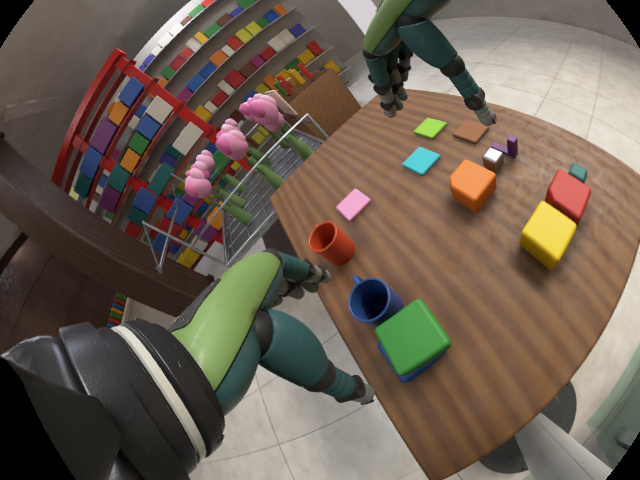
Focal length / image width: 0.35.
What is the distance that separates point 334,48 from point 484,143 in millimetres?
6047

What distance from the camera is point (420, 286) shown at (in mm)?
406

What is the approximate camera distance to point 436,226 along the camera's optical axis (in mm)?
442

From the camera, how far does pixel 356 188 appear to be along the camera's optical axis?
0.662 metres

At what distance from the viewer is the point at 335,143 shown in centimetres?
87.8

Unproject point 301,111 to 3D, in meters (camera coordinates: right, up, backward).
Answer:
(-0.216, 1.502, -2.329)

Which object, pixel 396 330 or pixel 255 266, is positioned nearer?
pixel 255 266

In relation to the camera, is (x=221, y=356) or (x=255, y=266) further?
(x=255, y=266)

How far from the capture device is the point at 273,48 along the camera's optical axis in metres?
2.557

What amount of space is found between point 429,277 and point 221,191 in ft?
4.908

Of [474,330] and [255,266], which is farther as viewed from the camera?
[474,330]

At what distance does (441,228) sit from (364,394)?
0.407 metres

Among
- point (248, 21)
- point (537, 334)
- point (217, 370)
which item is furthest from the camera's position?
point (248, 21)

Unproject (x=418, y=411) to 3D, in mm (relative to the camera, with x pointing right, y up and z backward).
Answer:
(171, -298, -285)

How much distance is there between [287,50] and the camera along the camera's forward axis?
270.0 cm

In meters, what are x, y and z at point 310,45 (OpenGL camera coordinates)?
(-0.156, 3.193, -2.718)

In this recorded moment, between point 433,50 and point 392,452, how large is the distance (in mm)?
1427

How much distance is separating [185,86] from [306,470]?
457.4 centimetres

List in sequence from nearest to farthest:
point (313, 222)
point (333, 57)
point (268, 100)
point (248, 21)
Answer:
point (313, 222) < point (268, 100) < point (248, 21) < point (333, 57)

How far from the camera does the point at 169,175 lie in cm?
206.0

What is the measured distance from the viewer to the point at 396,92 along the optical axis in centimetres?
22.1

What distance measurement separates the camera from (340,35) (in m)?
4.095
